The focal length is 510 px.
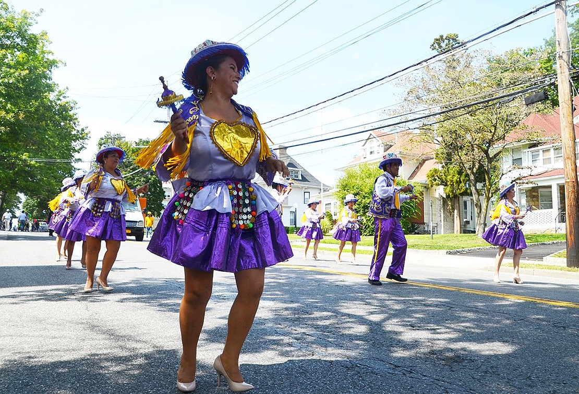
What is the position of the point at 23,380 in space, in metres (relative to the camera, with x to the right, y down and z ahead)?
(-1.64, 1.13, 3.12)

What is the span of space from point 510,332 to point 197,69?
345cm

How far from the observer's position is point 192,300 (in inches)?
119

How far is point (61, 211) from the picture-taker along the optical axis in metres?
11.0

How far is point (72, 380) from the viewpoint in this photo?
3.12m

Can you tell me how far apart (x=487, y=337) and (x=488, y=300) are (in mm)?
2107

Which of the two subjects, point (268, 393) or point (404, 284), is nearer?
point (268, 393)

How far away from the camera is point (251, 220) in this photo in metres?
3.08

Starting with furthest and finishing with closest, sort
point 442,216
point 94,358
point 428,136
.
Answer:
point 442,216
point 428,136
point 94,358

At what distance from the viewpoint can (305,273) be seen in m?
9.81

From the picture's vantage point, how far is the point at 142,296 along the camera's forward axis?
6.56 meters

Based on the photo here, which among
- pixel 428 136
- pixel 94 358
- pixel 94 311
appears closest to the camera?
pixel 94 358

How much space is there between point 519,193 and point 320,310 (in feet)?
125

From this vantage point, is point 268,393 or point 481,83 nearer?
point 268,393

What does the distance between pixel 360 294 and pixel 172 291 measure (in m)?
2.60

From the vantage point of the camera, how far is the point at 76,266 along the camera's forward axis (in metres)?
10.9

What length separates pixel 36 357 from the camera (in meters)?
3.66

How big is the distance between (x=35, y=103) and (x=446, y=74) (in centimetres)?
2501

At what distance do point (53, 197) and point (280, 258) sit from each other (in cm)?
4293

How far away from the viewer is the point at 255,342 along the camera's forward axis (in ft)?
13.6

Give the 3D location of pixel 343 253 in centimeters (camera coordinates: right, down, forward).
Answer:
(208, 219, 1956)

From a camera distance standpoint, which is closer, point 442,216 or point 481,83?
point 481,83

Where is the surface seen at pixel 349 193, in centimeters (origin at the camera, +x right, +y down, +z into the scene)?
(494, -32, 4150)
